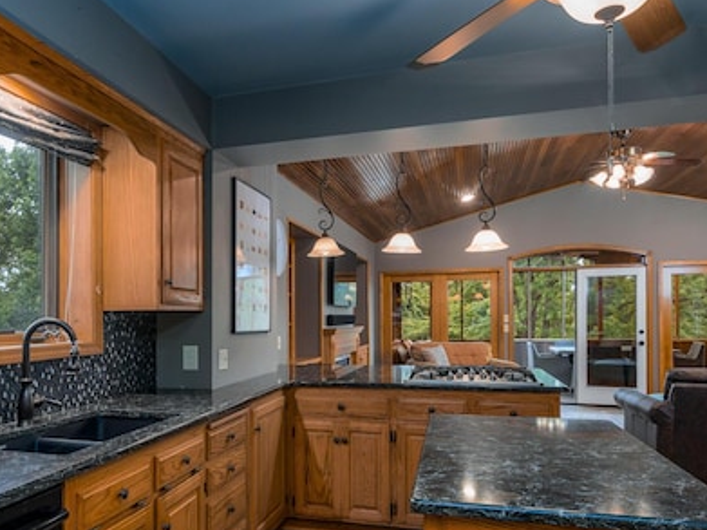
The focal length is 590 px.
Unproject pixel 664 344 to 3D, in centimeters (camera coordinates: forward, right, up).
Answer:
(846, 414, -111)

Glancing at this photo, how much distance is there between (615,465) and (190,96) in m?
2.44

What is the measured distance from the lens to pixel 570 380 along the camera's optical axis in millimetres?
8886

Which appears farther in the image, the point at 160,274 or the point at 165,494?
the point at 160,274

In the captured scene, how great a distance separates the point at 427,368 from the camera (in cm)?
410

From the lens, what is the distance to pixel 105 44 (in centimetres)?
220

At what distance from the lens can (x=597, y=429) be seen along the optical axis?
6.69ft

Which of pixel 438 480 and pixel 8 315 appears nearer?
pixel 438 480

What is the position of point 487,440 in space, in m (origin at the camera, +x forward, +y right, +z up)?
(1.83, 0.40, -0.54)

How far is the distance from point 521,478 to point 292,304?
466 cm

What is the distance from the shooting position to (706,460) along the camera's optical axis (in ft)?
14.4

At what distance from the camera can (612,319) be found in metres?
8.71

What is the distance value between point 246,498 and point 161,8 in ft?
7.16

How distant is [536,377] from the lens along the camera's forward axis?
374cm

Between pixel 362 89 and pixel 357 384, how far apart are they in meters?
1.59

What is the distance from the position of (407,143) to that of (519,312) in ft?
20.8

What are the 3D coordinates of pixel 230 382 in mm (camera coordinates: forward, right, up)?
(3281, -717, -681)

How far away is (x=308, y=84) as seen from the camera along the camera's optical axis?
307 cm

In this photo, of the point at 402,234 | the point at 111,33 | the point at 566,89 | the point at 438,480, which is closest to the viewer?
the point at 438,480

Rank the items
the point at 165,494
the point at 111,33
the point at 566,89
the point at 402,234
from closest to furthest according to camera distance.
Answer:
the point at 165,494, the point at 111,33, the point at 566,89, the point at 402,234

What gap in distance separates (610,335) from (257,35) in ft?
24.9

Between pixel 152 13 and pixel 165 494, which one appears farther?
pixel 152 13

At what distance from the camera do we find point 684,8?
101 inches
